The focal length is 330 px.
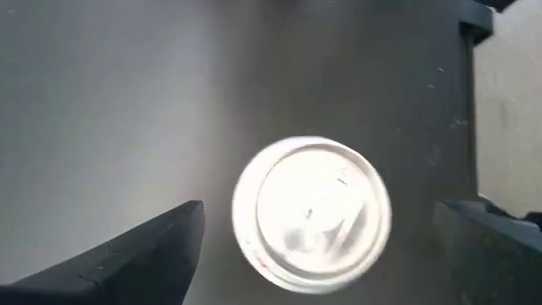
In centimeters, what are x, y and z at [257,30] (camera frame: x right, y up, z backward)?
(-1.1, 10.1, -27.4)

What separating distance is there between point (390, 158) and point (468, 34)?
151 mm

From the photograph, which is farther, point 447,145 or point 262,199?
point 447,145

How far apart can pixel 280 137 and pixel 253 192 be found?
5.14 inches

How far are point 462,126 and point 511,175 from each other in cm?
114.1

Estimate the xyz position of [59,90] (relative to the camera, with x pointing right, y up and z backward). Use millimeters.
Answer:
(-152, 45, -246)

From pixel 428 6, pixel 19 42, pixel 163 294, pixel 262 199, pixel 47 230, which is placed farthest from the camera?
pixel 428 6

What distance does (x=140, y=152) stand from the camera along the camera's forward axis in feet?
0.80

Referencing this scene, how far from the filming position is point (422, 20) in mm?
297

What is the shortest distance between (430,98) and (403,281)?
158 mm

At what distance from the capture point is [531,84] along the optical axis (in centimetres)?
125.5

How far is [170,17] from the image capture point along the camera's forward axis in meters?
0.27

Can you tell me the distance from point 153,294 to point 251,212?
5.4cm

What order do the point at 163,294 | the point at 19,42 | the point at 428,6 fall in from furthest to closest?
the point at 428,6 → the point at 19,42 → the point at 163,294

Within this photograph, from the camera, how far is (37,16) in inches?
10.05

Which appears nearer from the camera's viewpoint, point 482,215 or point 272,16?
point 482,215

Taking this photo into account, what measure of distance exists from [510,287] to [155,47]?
0.26 m

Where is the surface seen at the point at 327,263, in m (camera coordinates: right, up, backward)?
(0.022, -0.042, -0.122)

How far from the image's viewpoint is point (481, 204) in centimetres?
26.5

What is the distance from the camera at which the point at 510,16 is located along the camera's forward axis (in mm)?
1310

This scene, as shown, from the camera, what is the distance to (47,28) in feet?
0.83

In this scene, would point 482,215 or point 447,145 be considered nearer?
point 482,215

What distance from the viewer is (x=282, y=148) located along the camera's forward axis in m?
0.14
